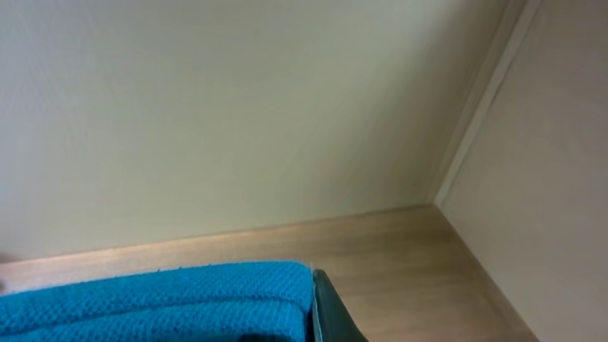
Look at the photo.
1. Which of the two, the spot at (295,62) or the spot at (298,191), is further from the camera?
spot at (298,191)
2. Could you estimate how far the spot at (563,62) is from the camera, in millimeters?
516
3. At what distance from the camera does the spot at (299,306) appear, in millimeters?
72
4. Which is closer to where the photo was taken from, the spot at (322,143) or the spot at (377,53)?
spot at (377,53)
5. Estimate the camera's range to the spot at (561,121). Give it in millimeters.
530
